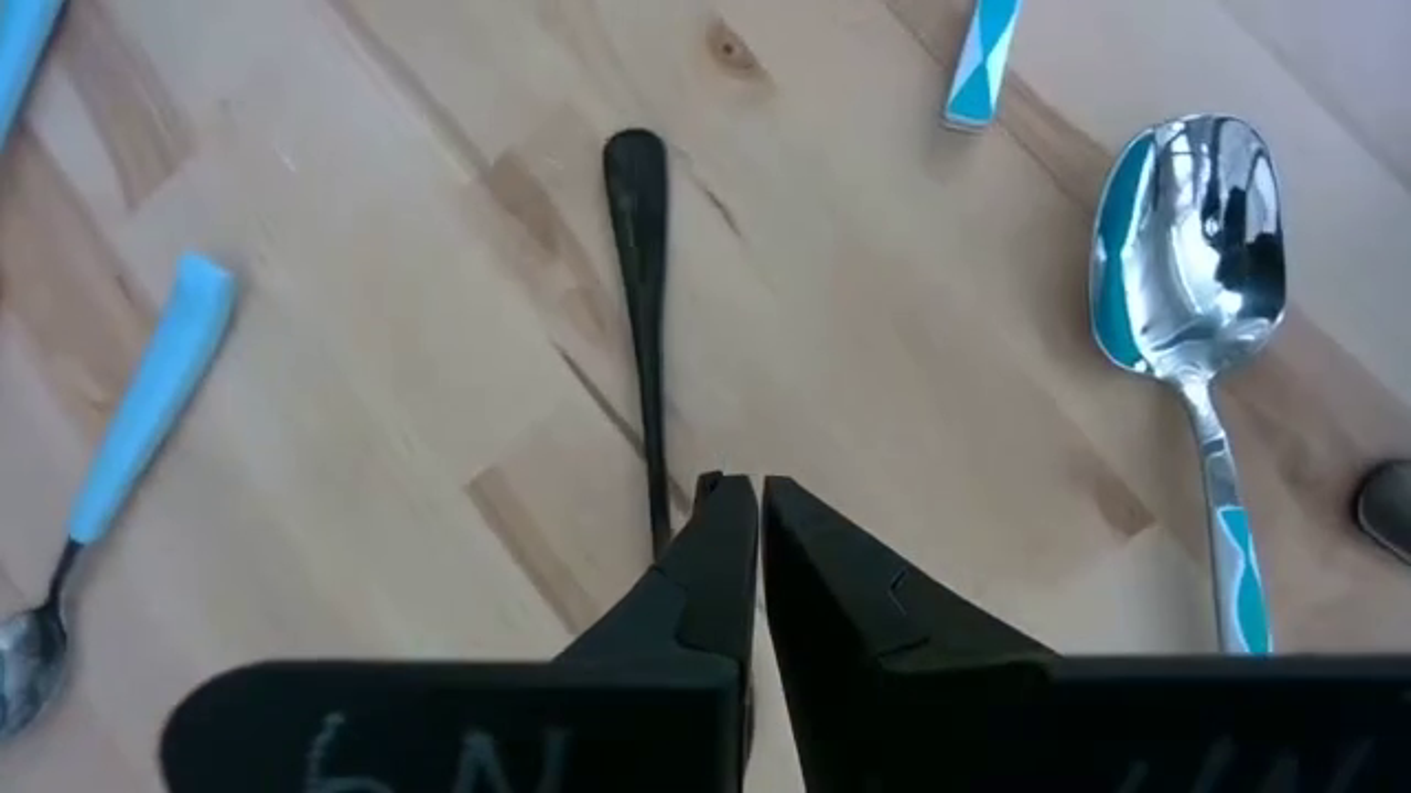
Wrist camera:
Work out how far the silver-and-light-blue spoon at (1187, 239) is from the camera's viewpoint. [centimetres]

14.9 cm

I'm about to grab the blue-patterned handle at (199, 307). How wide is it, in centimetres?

1.6 cm

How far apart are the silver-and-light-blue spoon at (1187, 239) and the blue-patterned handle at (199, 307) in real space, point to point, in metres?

0.245 m

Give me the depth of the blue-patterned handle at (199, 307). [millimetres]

196 mm

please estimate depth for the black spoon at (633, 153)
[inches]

7.3 in

